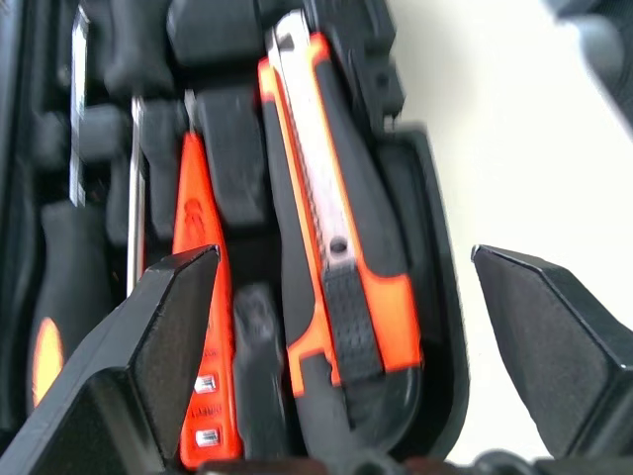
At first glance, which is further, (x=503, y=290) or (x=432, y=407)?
(x=432, y=407)

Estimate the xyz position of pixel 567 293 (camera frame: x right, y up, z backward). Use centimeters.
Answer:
(4.5, -0.9, -6.9)

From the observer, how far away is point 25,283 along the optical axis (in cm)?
12.5

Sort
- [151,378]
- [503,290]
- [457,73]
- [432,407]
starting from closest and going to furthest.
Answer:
[151,378]
[503,290]
[432,407]
[457,73]

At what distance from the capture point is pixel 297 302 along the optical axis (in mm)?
115

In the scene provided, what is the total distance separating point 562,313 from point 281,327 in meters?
0.077

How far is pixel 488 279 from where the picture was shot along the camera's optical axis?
0.311 feet

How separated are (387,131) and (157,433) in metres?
0.107

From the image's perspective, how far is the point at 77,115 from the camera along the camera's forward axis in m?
0.144

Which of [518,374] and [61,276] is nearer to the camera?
[518,374]

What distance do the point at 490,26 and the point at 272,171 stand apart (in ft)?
0.421

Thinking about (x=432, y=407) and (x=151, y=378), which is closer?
(x=151, y=378)

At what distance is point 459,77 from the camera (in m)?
0.169

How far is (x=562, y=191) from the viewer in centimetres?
15.2

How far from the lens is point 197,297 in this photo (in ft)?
0.298

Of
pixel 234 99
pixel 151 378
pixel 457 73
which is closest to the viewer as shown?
pixel 151 378

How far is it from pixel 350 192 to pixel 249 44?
0.271 ft

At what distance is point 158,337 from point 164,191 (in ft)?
0.266

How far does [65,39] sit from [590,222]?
0.224 meters

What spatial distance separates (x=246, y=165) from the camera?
13.3 centimetres

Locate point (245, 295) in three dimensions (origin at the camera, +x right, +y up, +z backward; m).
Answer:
(-0.023, -0.018, -0.125)

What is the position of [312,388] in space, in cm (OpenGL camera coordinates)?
(-0.1, -4.0, -10.5)

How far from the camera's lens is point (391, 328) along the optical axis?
102mm
